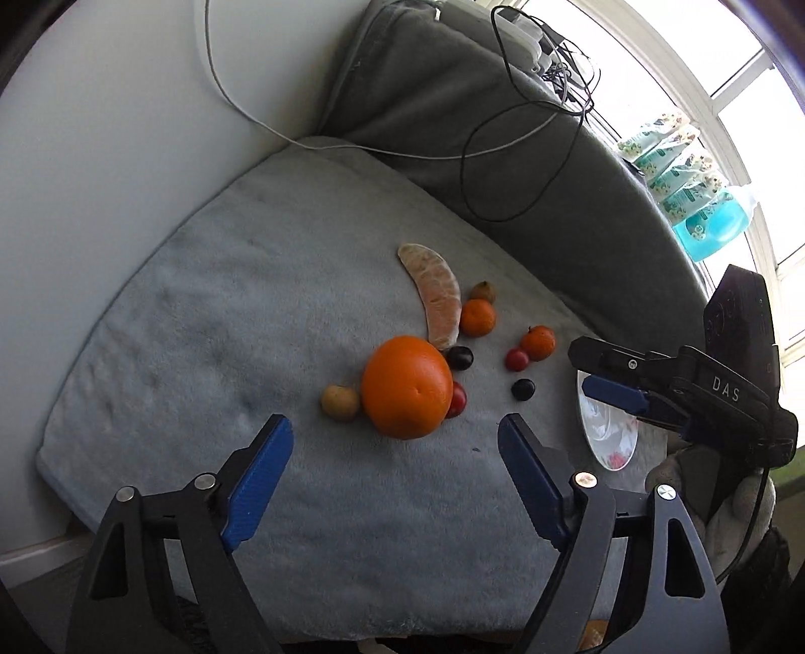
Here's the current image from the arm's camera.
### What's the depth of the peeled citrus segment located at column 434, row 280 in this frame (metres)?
The peeled citrus segment located at column 434, row 280 sits about 0.295 metres away.

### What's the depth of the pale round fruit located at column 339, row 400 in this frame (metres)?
The pale round fruit located at column 339, row 400 sits about 0.207 metres away.

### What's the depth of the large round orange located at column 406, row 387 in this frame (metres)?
The large round orange located at column 406, row 387 sits about 0.196 metres away.

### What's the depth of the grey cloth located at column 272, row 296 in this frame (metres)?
The grey cloth located at column 272, row 296 sits about 0.230 metres away.

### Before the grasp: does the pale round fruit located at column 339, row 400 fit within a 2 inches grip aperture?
yes

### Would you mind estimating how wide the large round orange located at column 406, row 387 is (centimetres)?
Around 6.2 centimetres, I'd say.

